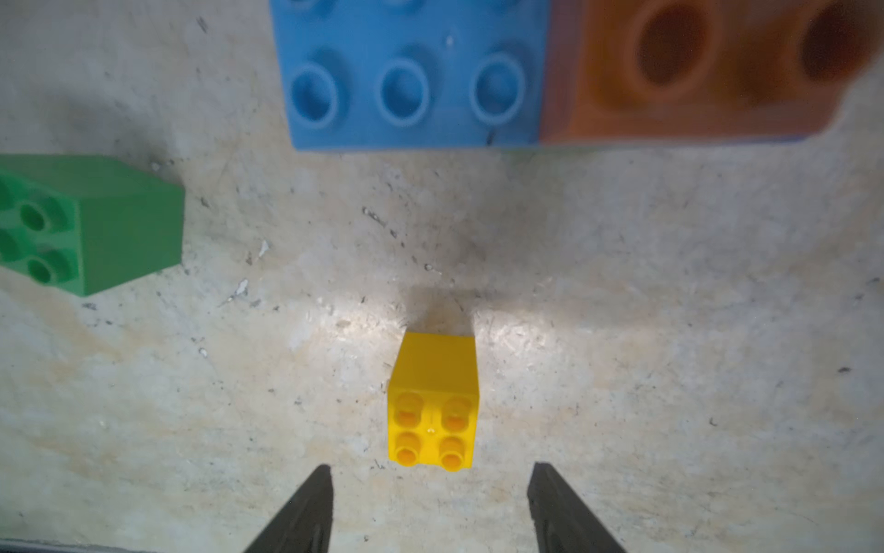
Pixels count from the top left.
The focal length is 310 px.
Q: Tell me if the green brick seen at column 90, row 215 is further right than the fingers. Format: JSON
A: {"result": false}
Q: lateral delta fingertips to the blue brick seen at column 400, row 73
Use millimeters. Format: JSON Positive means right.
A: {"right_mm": -7}
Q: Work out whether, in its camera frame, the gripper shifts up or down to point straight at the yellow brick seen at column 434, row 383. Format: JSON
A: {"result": "up"}
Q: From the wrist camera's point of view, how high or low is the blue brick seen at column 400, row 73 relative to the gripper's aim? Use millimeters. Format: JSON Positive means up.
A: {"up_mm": 96}
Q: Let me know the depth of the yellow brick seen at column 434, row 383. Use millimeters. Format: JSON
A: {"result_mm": 112}
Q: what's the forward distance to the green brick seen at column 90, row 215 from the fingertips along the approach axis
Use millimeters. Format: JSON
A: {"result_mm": 32}
